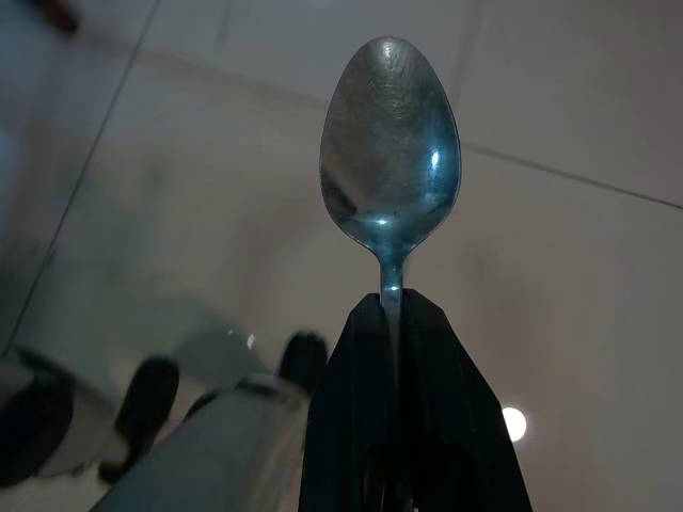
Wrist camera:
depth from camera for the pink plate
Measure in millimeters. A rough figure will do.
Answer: pink plate not visible
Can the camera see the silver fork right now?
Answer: no
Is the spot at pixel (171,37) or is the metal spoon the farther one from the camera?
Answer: the spot at pixel (171,37)
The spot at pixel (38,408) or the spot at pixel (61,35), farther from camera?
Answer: the spot at pixel (61,35)
